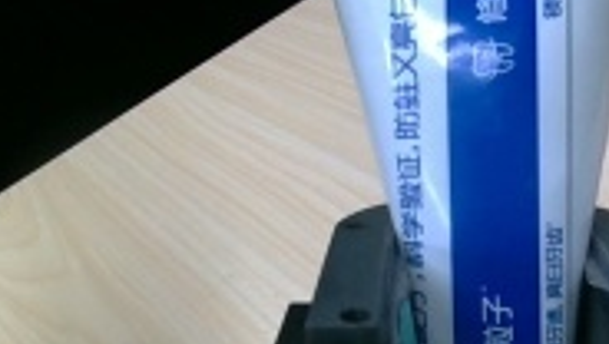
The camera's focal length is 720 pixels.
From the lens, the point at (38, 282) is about 359 mm away.
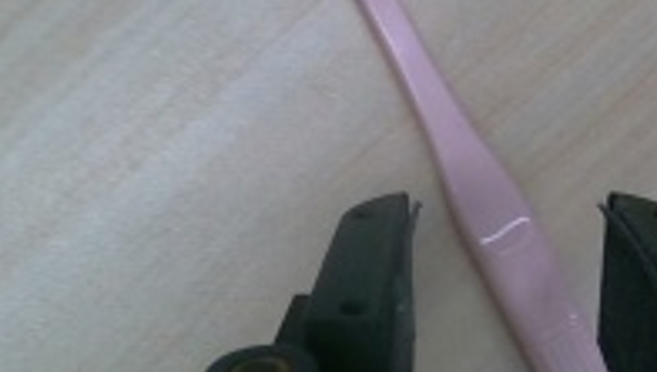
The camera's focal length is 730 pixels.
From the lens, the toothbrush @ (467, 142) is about 131 mm away.
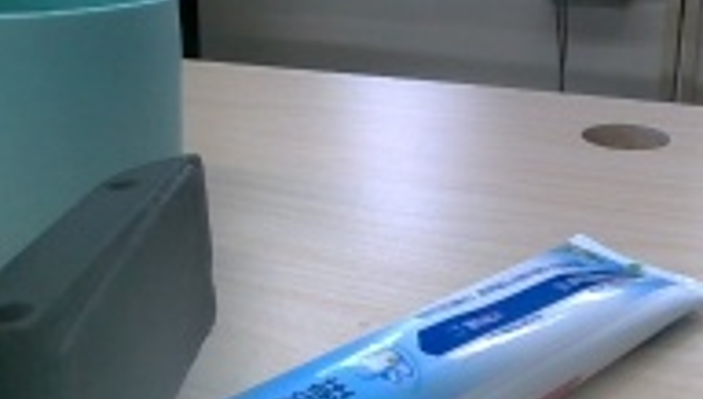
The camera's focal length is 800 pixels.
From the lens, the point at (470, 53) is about 1557 mm away.
